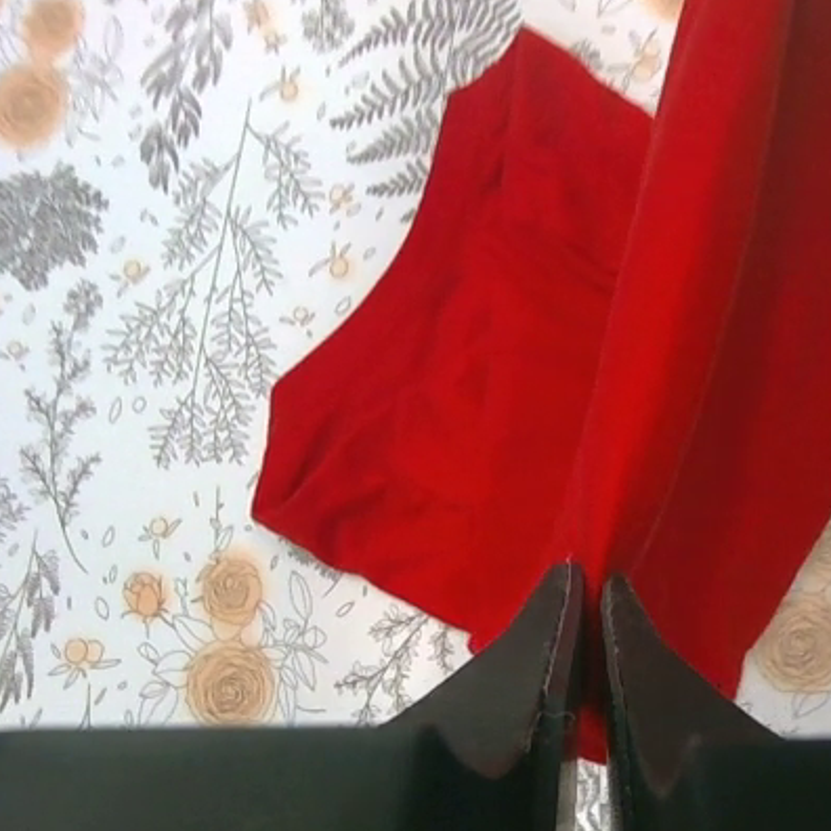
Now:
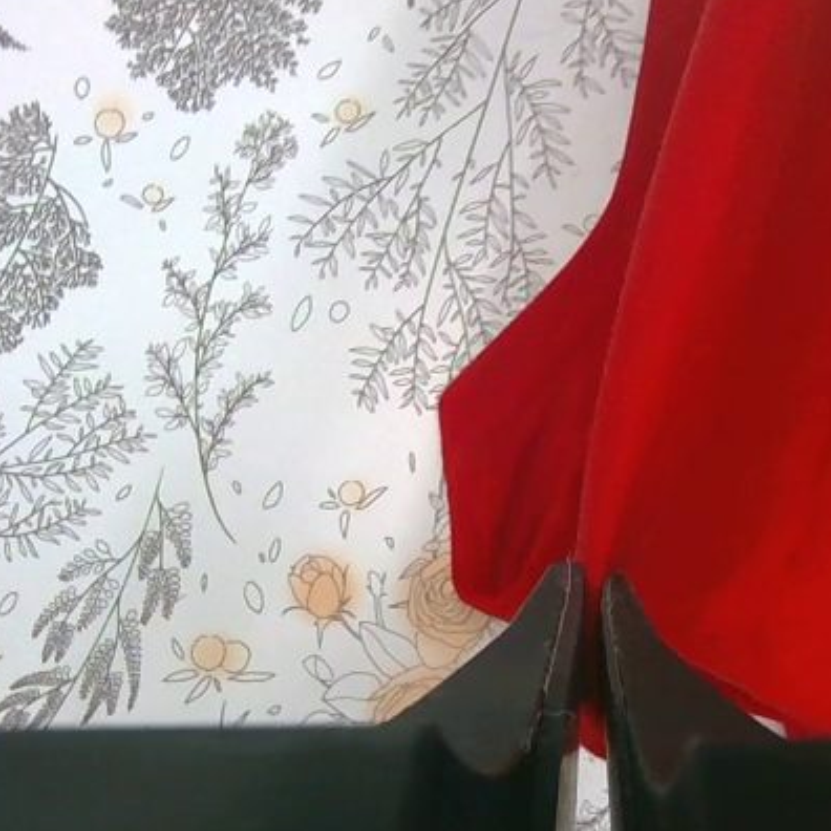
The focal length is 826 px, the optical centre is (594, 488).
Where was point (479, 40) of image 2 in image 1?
[212, 205]
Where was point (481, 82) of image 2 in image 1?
[216, 233]
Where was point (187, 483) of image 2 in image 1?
[53, 537]
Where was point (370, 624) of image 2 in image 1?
[179, 616]
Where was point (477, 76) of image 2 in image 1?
[213, 229]
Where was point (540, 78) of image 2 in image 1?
[254, 222]
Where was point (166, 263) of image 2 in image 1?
[27, 391]
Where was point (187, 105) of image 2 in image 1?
[31, 286]
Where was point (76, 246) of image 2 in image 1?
out of view
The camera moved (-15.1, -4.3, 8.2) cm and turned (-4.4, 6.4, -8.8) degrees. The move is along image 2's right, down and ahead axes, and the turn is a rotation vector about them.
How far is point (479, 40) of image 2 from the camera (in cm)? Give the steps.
Match in image 1: (212, 205)
Lens distortion: small
Corrected for the turn = (212, 205) rotated by (4.4, -6.4, 8.8) degrees = (137, 44)
Shift in x = 137 − 479 = -342 px
Pixels from centre = 137 − 594 = -457 px
Depth = (focal length × move right − pixels from centre × move ahead) / shift = (826 × (-15.1) − (-457) × 8.2) / (-342) = (-12472.6 − (-3747.4)) / (-342) = -8725.2 / (-342) = 25.5 cm
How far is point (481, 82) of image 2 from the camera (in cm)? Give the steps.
Match in image 1: (216, 233)
Lens distortion: small
Corrected for the turn = (216, 233) rotated by (4.4, -6.4, 8.8) degrees = (138, 76)
Shift in x = 138 − 481 = -343 px
Pixels from centre = 138 − 594 = -456 px
Depth = (focal length × move right − pixels from centre × move ahead) / shift = (826 × (-15.1) − (-456) × 8.2) / (-343) = (-12472.6 − (-3739.2)) / (-343) = -8733.4 / (-343) = 25.5 cm
